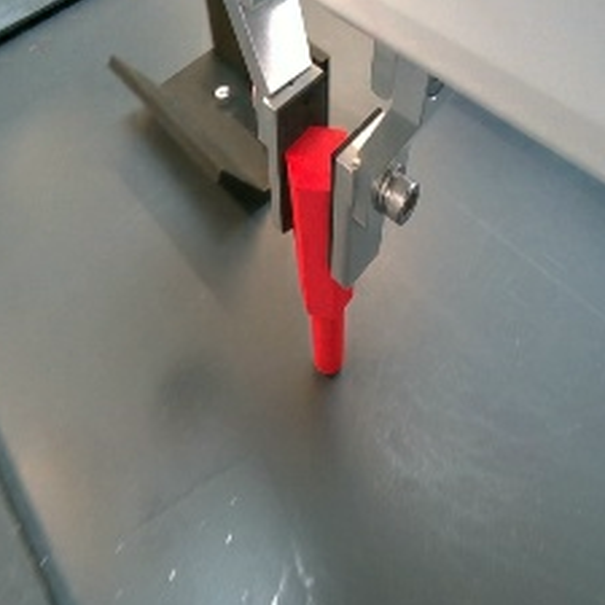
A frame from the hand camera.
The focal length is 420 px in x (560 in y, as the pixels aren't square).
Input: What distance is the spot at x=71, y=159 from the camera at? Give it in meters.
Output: Maybe 0.290 m.
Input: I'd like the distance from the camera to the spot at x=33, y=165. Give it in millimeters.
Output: 289 mm from the camera.
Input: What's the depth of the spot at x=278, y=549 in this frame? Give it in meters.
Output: It's roughly 0.177 m from the lens.
